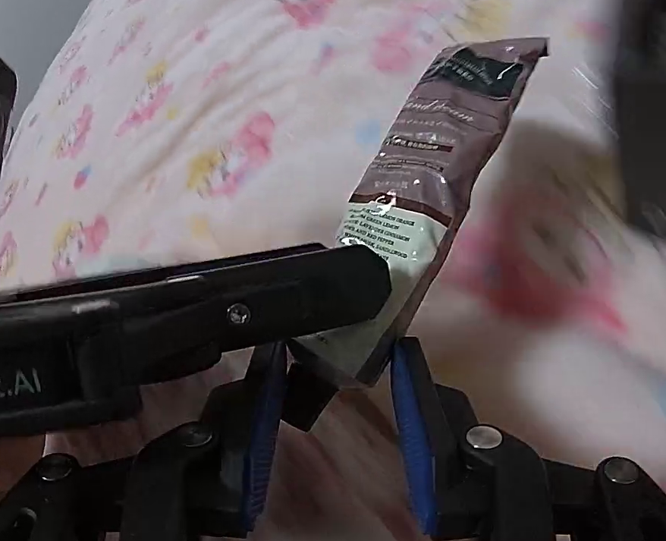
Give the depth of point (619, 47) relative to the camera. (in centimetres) 9.8cm
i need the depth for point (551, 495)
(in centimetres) 6.7cm
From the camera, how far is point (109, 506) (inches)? 2.6in
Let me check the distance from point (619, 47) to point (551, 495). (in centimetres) 11.0cm
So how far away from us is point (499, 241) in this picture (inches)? 7.3in
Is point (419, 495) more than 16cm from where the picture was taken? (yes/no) no
